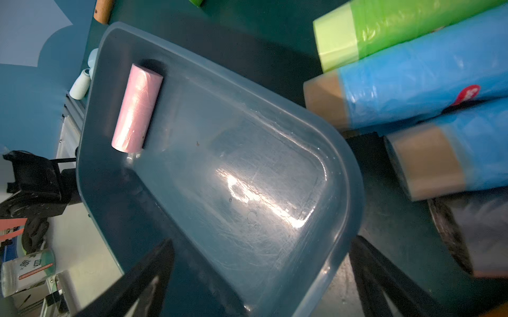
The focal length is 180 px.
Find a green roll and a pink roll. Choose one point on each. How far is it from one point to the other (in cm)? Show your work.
Green roll: pixel (366, 25), depth: about 12.3 cm
Pink roll: pixel (145, 80), depth: about 25.7 cm
Offset across the image: about 23.4 cm
Depth offset = 25.7 - 12.3 = 13.4 cm
Total distance = sqrt(offset across the image^2 + depth offset^2) = sqrt(23.4^2 + 13.4^2) = 27.0 cm
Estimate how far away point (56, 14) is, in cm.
40.5
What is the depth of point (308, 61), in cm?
17.9
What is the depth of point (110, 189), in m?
0.297
